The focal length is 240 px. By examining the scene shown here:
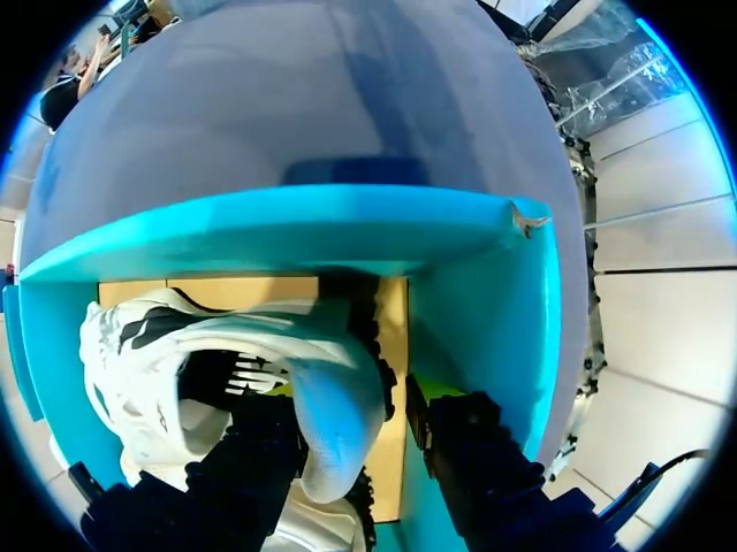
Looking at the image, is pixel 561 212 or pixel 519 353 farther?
pixel 561 212

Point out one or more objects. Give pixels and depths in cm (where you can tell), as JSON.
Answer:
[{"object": "white shoe", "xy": [151, 358]}, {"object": "turquoise wall", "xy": [472, 299], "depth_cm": 8.3}]

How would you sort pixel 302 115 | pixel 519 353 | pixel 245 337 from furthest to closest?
pixel 302 115, pixel 245 337, pixel 519 353

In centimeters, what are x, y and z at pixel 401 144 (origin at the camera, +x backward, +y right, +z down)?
(-18.8, 3.1, -12.1)

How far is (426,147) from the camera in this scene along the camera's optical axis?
0.622ft

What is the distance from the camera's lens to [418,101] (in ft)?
0.62

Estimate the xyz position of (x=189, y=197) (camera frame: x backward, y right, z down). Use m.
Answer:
(-0.174, -0.166, -0.080)

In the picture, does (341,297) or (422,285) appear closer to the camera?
(422,285)

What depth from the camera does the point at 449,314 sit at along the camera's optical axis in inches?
4.19

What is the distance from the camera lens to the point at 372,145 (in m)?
0.19

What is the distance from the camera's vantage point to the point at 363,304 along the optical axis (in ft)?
0.59

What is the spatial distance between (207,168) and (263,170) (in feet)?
0.20

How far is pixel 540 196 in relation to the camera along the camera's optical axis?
0.651 ft

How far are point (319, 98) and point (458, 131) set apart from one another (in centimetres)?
13.9

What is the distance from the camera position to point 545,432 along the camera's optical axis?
19.8 cm

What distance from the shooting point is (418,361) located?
15.6 centimetres

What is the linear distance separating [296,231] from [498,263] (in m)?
0.06

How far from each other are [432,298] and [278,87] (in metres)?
0.25
